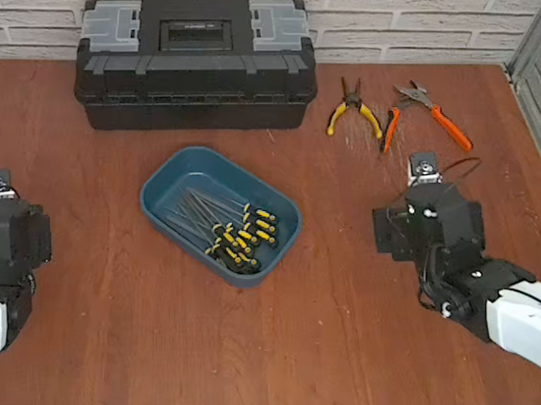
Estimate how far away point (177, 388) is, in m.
0.839
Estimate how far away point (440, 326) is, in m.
0.900
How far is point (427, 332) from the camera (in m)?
0.892
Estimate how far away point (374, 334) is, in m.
0.891
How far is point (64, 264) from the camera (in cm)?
96.1
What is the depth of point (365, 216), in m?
1.017
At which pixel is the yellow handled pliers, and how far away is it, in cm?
(354, 99), 118.0 cm
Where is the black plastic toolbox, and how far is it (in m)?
(145, 62), 0.994 m
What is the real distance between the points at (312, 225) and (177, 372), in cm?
32.1
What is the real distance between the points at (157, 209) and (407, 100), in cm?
53.3
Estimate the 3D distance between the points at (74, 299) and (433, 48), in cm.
86.1
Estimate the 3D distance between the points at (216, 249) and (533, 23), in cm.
77.3
